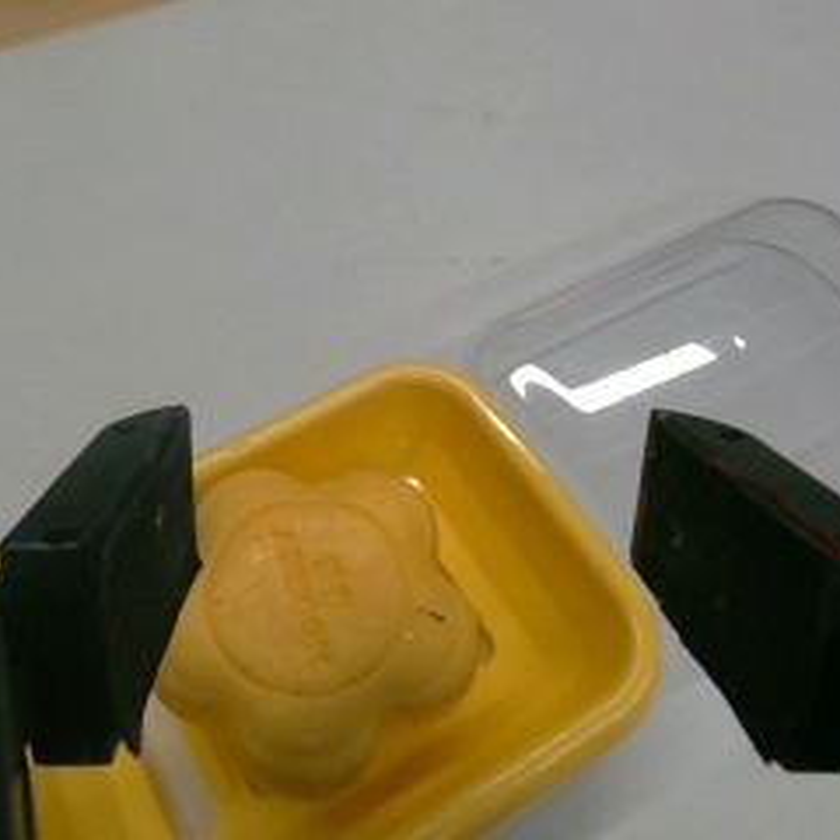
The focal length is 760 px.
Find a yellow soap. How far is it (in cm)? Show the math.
Pixel: (330, 631)
Endpoints: (289, 793), (364, 473)
Span in the image = √((364 - 289)² + (793 - 473)²) = 329 px
Actual span ≈ 6.1 cm
Distance from the camera = focal length · actual span / span in the image = 760 · 6.1 / 329 = 14.1 cm
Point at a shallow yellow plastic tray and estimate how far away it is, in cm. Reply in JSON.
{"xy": [407, 421], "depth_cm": 18.2}
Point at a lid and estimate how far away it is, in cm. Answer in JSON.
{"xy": [761, 327], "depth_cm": 22.9}
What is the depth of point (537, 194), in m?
0.257
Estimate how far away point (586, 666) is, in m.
0.156
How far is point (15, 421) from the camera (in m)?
0.212
